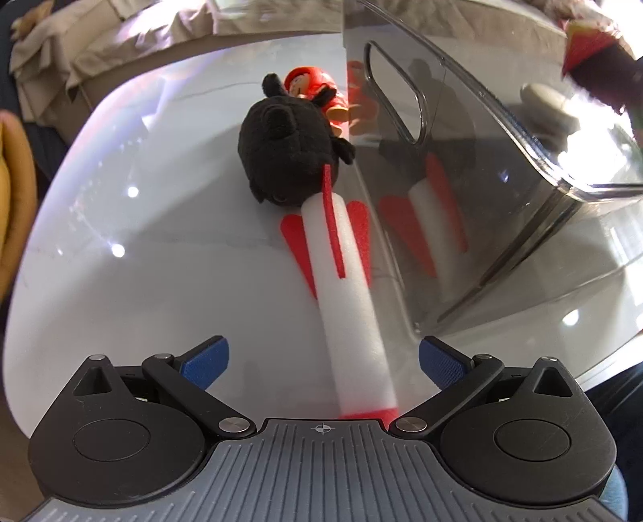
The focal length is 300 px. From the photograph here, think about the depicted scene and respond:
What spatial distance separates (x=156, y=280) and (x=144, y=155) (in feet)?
0.566

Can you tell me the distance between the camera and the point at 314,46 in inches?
15.84

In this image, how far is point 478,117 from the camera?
7.7 centimetres

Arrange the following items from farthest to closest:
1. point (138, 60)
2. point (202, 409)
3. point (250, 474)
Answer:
point (138, 60) > point (202, 409) > point (250, 474)

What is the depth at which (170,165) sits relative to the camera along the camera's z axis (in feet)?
0.885

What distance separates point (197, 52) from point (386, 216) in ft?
2.928

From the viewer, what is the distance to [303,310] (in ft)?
0.636

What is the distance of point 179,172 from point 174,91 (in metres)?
0.207

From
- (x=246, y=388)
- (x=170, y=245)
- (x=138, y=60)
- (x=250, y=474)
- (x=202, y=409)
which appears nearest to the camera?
(x=250, y=474)

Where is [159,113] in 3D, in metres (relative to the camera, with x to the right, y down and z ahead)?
(-0.222, -0.204, 0.327)

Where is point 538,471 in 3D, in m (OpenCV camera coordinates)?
(0.043, 0.041, 0.038)

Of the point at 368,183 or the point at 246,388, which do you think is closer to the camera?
the point at 246,388

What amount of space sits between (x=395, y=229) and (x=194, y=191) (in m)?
0.175

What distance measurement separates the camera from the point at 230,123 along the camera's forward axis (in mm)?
296

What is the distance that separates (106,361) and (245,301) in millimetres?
120

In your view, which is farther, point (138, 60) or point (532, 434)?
point (138, 60)

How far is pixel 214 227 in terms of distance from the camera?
0.228 m

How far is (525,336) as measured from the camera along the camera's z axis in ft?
0.580

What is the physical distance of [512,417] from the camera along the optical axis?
0.057 m

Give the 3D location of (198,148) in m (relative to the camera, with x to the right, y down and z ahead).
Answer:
(-0.129, -0.119, 0.278)

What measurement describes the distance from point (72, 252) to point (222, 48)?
801 mm

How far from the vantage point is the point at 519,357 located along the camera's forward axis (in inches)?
6.72
